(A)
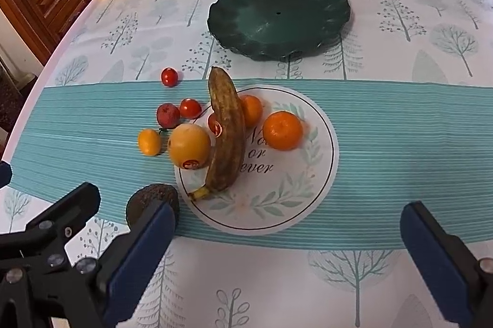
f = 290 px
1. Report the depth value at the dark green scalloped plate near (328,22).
about 455 millimeters
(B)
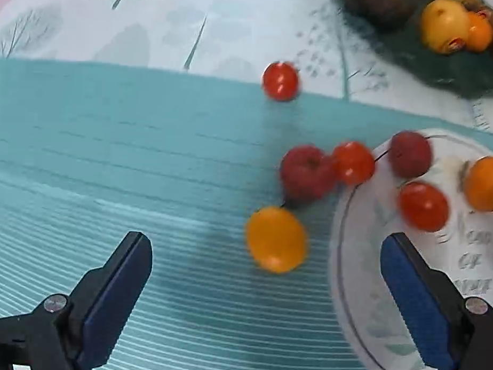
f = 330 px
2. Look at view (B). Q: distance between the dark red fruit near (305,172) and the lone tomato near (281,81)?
about 73 millimeters
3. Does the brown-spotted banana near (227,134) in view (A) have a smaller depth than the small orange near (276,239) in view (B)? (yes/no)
no
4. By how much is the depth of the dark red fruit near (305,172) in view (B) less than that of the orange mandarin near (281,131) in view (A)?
146 millimeters
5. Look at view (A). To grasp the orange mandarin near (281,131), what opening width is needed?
about 49 millimeters
